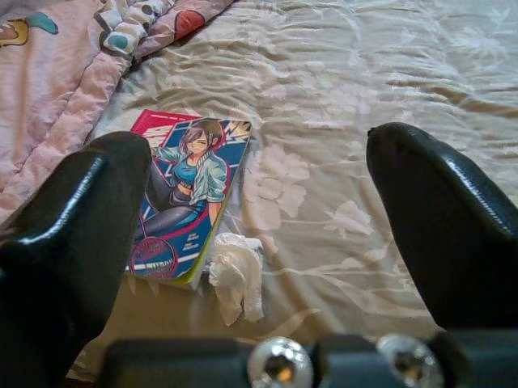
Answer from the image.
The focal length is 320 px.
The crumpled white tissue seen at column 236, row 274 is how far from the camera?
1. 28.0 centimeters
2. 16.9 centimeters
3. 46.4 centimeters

1

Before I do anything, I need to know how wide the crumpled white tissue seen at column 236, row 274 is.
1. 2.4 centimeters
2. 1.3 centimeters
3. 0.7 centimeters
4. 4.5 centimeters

4

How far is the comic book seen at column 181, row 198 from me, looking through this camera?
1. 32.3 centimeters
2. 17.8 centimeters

1

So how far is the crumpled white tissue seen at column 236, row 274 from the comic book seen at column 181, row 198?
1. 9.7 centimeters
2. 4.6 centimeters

1

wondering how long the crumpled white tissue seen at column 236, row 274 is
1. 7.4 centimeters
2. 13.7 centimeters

1

